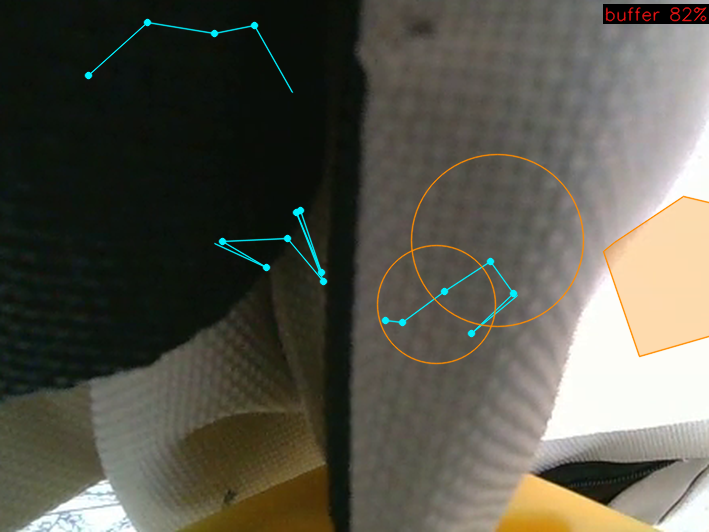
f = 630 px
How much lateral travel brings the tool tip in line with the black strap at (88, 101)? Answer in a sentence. Centering the tool tip on the black strap at (88, 101) calls for a sideways translation of 2.4 cm to the left.
